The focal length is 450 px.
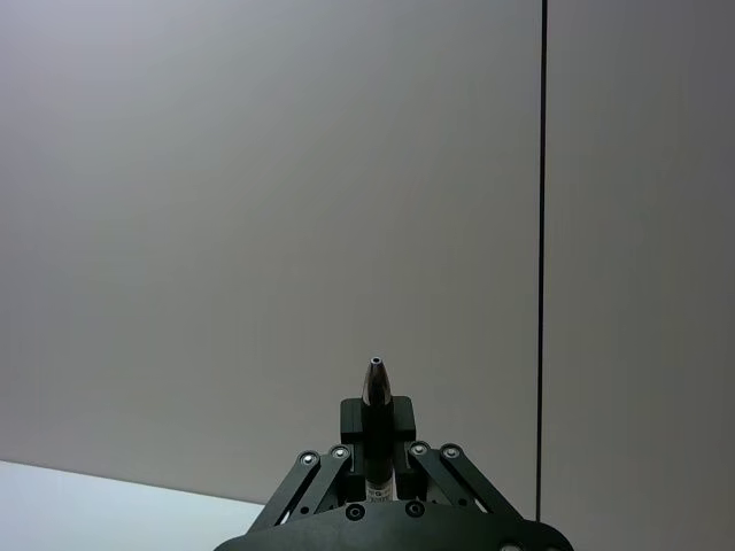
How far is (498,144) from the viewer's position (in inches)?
16.55

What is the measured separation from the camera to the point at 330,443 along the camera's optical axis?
543mm

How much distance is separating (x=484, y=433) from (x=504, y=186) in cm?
25.8

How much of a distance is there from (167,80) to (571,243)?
46.9 cm

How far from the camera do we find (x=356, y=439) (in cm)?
14.5

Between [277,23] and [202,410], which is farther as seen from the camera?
[202,410]

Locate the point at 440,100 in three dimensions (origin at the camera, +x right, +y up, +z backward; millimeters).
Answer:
(71, 167, -428)

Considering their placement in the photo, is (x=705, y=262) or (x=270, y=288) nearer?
(x=705, y=262)

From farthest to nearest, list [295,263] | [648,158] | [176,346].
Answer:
[176,346] → [295,263] → [648,158]

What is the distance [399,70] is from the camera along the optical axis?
43.4 cm

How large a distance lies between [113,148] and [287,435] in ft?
1.363

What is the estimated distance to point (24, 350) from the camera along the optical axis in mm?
674

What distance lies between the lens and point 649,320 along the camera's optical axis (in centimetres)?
40.9

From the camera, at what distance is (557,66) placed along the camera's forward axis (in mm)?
390

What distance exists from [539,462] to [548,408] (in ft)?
0.205

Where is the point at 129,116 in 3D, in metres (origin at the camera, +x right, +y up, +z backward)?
(-0.282, 0.191, -0.536)

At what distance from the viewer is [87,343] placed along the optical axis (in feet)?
2.080

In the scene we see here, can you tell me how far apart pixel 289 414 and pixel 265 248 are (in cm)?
20.6

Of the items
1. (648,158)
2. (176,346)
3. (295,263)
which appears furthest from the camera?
(176,346)

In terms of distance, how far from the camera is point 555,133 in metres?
0.403

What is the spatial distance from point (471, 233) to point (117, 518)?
1.874 feet

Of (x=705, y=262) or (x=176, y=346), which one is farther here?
(x=176, y=346)

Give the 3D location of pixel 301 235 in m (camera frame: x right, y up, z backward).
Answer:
(-0.071, 0.044, -0.502)
